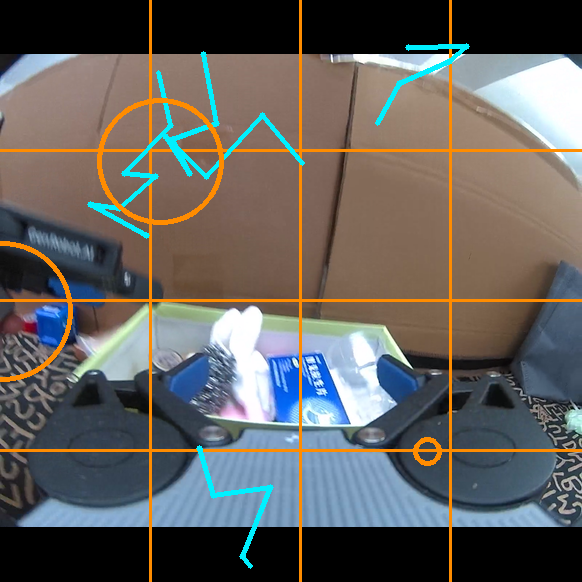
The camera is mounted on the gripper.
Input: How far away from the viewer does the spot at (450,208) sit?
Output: About 320mm
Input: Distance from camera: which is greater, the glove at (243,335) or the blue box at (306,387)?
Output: The glove
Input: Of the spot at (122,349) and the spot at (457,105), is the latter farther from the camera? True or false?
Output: True
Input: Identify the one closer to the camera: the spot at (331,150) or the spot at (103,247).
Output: The spot at (103,247)
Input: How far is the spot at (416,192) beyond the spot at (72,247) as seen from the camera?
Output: About 229mm
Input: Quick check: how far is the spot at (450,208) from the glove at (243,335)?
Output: About 322mm
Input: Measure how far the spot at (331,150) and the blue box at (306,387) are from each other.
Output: About 273mm
